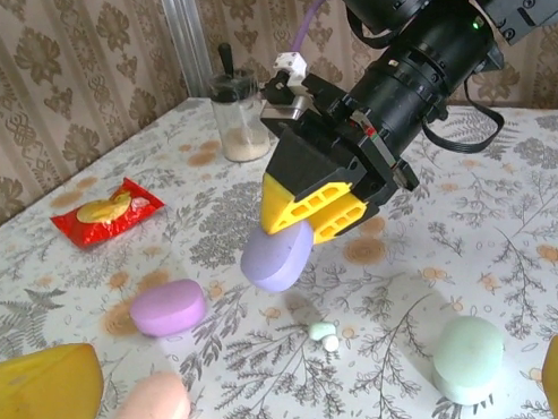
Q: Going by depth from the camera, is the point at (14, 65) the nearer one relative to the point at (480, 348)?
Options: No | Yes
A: No
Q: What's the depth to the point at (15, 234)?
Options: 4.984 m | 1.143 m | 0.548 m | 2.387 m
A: 0.548 m
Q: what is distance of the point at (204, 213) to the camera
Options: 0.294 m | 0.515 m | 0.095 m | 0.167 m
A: 0.515 m
